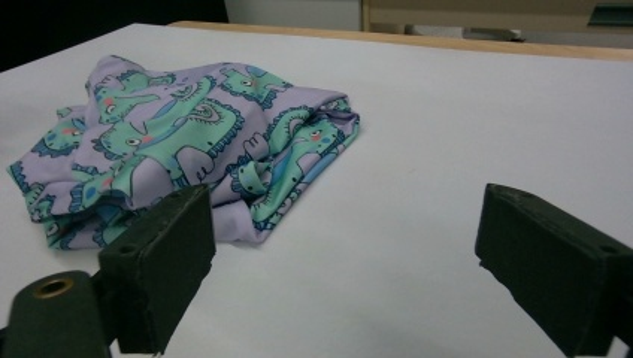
Operator: Along the viewing direction, how far away is the cloth at (179, 127)? Answer in cm. Digits only.
Robot: 18.7
Operator: Is it the case that the point at (597, 82) is closer to the camera than the point at (260, 152)?
Robot: No
Operator: the depth at the point at (469, 146)? Answer in cm. Digits only.
Robot: 22.6
Operator: Can you measure the point at (260, 152) to the cloth at (179, 127)? Answer in cm. Digits only.
Robot: 5.6
Operator: Depth of the point at (230, 49) from the viewer? Answer in cm. Digits only.
Robot: 43.7
Operator: Tell me the distance between the camera and the point at (587, 100). Answer in cm. Digits only.
Robot: 25.3
Operator: Depth to the point at (600, 152), please. Answer in cm. Digits only.
Robot: 20.5
